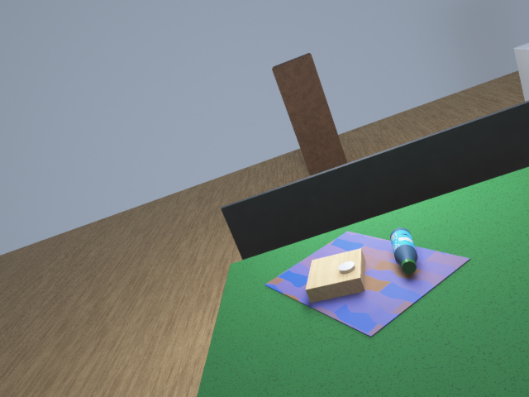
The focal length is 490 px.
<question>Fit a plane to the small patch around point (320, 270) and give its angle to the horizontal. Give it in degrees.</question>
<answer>0</answer>
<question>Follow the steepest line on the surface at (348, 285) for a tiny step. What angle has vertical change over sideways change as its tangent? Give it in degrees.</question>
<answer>90</answer>
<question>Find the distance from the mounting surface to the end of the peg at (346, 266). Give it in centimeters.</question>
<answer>0.9</answer>
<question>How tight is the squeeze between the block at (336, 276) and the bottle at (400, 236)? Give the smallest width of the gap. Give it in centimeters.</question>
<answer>7.1</answer>
